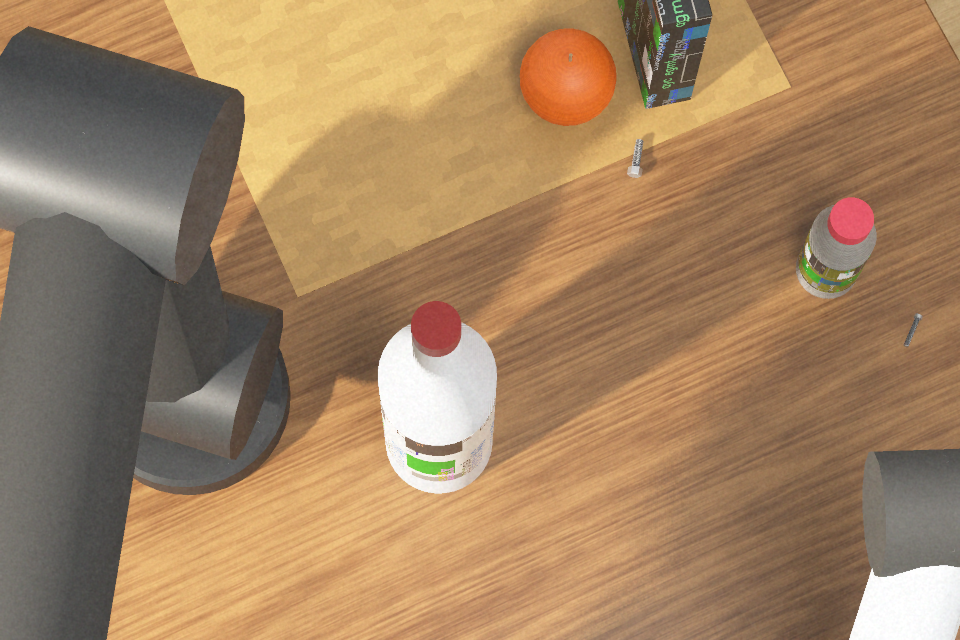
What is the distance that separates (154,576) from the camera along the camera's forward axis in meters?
1.69

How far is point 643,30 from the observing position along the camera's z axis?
172.2 centimetres

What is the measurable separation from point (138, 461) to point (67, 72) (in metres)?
0.50

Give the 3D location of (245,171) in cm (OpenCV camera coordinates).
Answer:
(-17.2, -10.9, 177.3)

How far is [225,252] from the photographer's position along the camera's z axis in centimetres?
175.6

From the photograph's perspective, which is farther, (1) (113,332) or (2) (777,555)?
(2) (777,555)

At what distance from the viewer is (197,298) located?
4.669 feet

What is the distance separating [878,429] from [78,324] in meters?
0.70

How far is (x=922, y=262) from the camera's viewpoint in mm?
1760

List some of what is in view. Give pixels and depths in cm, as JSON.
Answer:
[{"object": "bottle", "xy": [438, 400], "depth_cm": 150.4}]

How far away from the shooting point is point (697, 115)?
1788mm

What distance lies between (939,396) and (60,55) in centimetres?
75.8

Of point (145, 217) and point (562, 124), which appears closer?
point (145, 217)

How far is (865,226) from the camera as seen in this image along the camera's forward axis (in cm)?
164.4

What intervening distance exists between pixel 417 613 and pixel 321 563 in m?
0.08

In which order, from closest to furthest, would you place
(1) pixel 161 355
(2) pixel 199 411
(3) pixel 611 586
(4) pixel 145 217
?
(4) pixel 145 217 → (1) pixel 161 355 → (2) pixel 199 411 → (3) pixel 611 586

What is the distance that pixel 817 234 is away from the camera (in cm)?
167.2

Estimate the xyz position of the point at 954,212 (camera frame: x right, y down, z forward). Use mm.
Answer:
(348, -79, 1770)
